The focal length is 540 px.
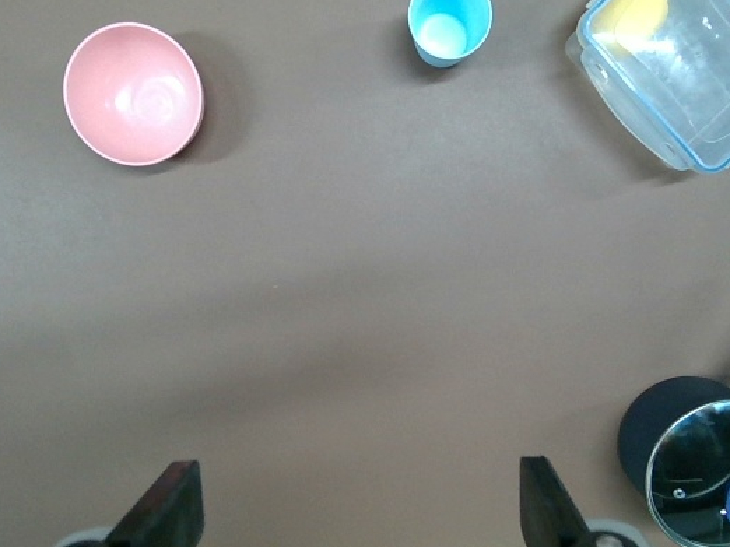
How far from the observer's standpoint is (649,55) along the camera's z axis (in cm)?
50.3

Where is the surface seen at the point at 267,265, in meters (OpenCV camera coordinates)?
(-0.107, -0.009, 0.607)

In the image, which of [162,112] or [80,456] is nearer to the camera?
[162,112]

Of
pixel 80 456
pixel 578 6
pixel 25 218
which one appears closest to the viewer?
pixel 578 6

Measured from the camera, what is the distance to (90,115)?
0.561 m

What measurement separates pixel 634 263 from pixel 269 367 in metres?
0.428

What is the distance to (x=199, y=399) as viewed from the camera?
634 millimetres

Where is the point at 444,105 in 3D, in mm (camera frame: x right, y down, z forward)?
(85, -179, 572)

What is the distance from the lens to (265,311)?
615 mm

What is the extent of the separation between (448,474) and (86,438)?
0.425 m

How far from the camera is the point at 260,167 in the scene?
591 millimetres

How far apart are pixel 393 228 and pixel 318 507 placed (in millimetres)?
342

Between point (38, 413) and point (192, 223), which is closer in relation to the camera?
point (192, 223)

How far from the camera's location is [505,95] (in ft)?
1.861

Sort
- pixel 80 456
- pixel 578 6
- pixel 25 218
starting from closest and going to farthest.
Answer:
pixel 578 6
pixel 25 218
pixel 80 456

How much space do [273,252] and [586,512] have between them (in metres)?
0.482

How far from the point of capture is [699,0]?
50.1 centimetres

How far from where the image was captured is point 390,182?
0.587 meters

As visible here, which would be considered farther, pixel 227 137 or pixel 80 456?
pixel 80 456

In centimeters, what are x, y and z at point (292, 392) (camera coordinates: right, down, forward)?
(-8.2, 13.6, 62.7)

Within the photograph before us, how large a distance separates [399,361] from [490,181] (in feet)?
0.740

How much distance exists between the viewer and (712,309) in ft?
1.934

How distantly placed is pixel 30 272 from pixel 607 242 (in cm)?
64.3
